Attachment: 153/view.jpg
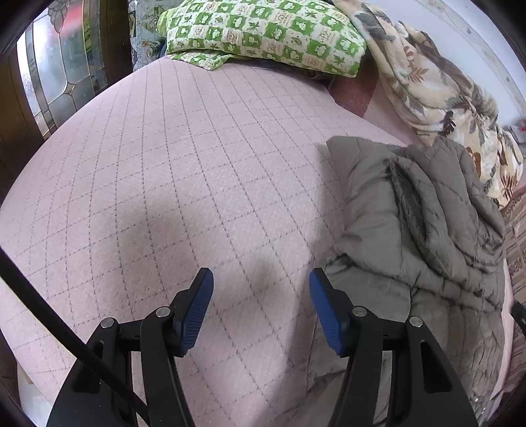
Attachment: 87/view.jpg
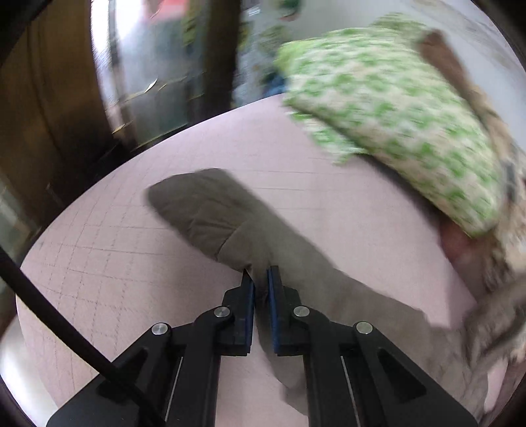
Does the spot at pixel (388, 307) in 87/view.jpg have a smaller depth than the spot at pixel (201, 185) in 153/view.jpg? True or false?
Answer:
True.
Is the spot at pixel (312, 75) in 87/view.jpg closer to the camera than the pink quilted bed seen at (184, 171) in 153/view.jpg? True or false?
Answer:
False.
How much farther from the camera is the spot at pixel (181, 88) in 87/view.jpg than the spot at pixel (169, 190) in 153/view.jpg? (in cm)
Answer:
35.2
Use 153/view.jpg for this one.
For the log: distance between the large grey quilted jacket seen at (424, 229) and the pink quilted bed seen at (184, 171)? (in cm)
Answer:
25.0
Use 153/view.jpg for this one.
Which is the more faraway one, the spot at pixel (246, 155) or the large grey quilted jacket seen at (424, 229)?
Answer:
spot at pixel (246, 155)
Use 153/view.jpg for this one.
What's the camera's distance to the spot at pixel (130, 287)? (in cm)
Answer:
13.7
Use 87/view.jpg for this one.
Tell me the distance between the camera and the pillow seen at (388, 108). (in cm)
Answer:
24.8
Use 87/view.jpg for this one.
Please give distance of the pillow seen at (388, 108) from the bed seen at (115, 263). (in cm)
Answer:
43.5
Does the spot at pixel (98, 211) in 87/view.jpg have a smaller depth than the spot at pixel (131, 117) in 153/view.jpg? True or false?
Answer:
True.
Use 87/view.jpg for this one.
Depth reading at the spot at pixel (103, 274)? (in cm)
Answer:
15.8
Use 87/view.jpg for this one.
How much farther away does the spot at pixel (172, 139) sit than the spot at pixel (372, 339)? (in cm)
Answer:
23.3
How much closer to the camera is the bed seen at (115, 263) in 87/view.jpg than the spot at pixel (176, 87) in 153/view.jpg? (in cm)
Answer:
14.1
